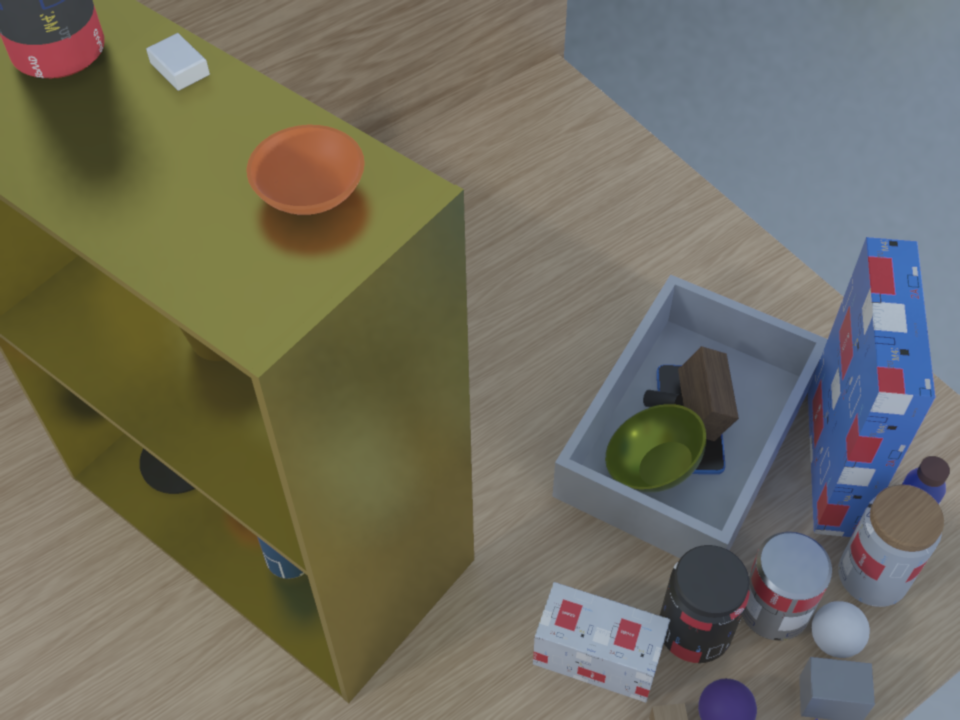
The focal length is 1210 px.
Of the cylinder seen at column 661, row 398 and the block seen at column 178, row 61, which is a longer way from the camera?
Answer: cylinder
the spot at column 632, row 487 or the box seen at column 869, row 385 nearer to camera
Answer: box seen at column 869, row 385
What distance separates the spot at column 450, row 637 from the camera in m? Just the number.
Answer: 1.27
the camera and the spot at column 664, row 185 less than 0.7 m apart?
Answer: No
Depth reading at the spot at column 525, row 194 in m? Just the number.
Answer: 1.64
Need depth of the spot at column 679, row 626 from the camera. In m, please. Just the number.
Answer: 1.20
Checking: how far is the spot at column 439, row 267 from my camera right now in m? Just the number.
Answer: 0.88
